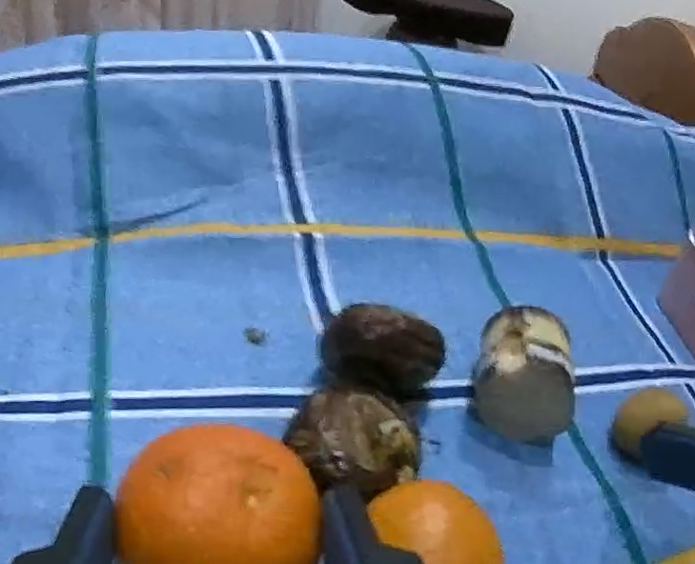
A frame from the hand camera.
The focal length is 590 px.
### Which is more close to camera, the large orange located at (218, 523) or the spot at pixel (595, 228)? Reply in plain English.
That's the large orange located at (218, 523).

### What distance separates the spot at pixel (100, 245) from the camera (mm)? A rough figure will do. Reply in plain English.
Approximately 205 millimetres.

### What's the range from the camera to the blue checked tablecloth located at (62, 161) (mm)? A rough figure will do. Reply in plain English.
About 212 millimetres.

